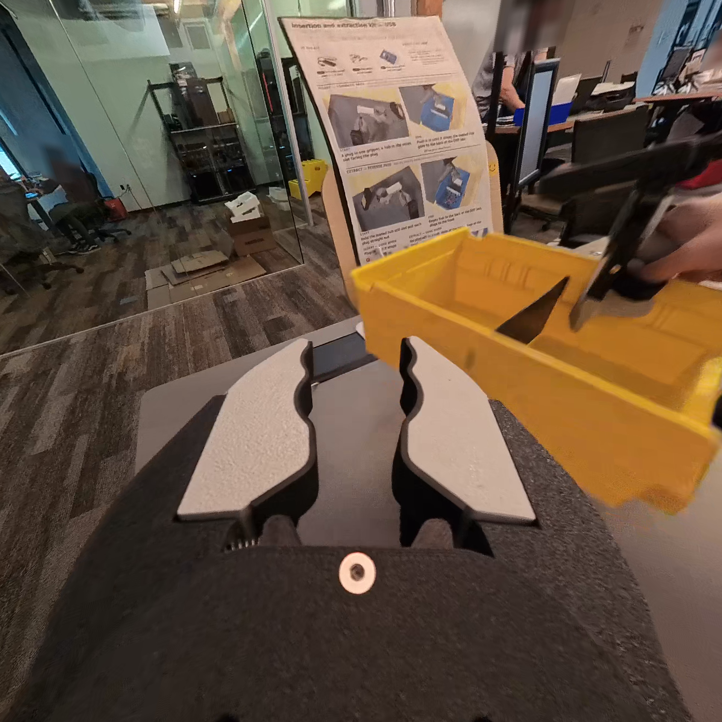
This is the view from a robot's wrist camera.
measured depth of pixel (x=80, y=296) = 3.00 m
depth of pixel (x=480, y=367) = 0.24 m
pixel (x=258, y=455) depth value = 0.07 m
